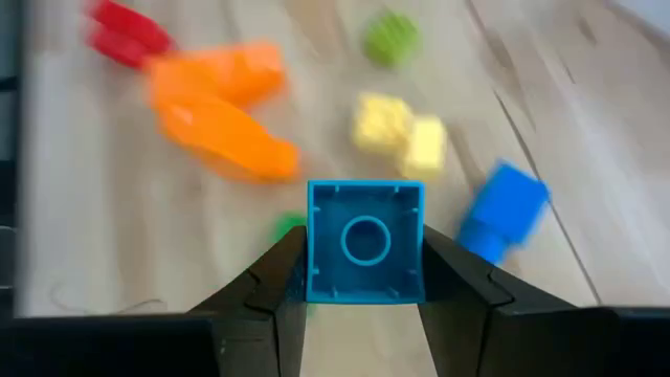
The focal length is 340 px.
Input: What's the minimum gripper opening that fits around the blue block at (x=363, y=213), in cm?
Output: About 3.1 cm
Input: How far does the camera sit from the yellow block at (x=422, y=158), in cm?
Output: About 20.2 cm
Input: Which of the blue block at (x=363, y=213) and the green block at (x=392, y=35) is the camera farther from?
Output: The green block
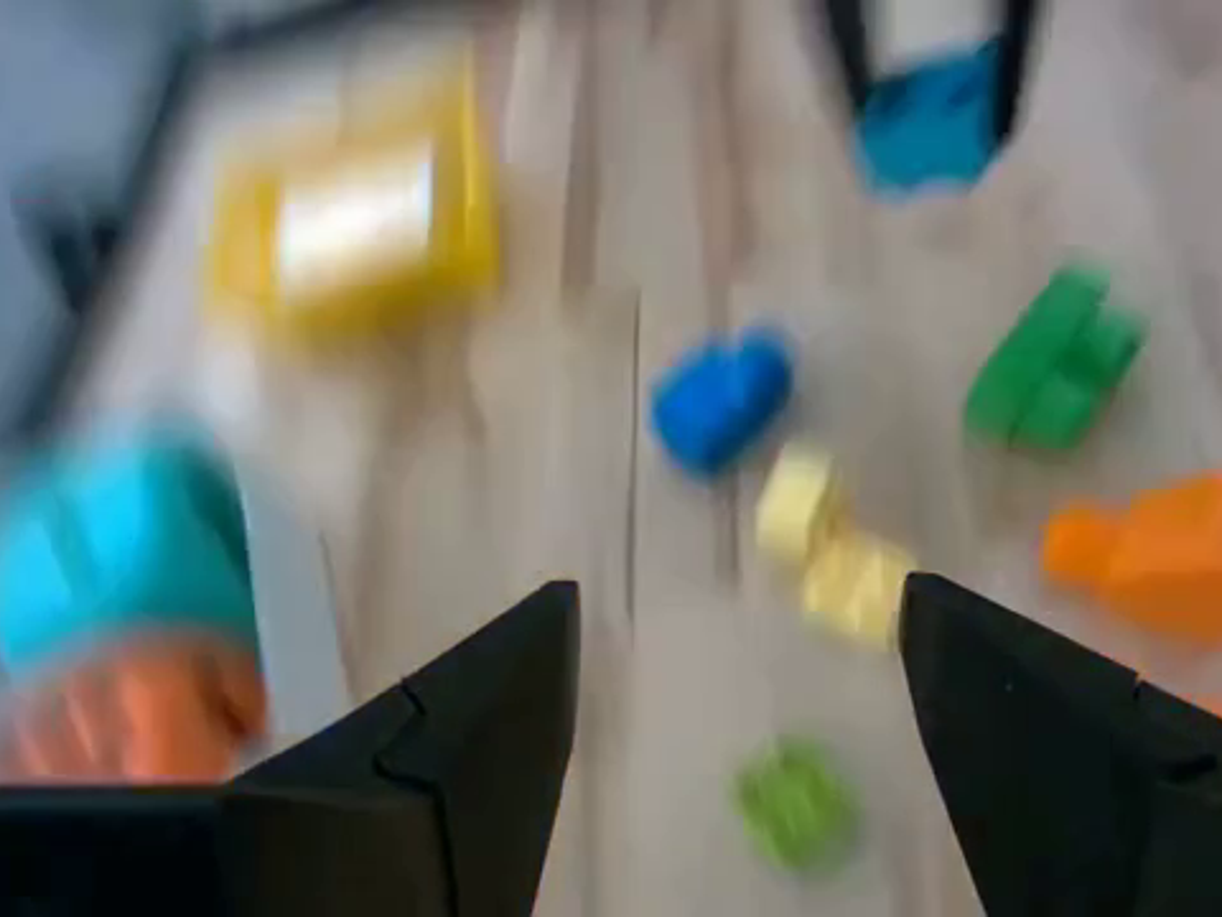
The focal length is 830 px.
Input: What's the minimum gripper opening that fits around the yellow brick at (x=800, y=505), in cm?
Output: About 2.8 cm
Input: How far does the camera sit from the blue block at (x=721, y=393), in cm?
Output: About 31.6 cm
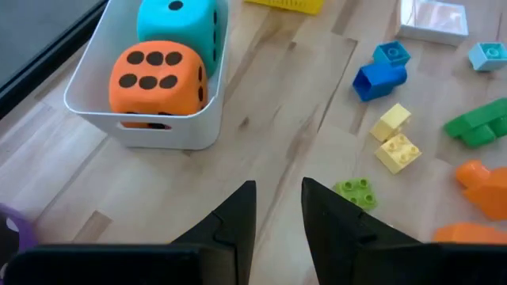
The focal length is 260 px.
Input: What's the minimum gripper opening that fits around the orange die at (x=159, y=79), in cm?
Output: About 9.3 cm
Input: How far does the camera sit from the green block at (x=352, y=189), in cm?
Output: About 25.4 cm
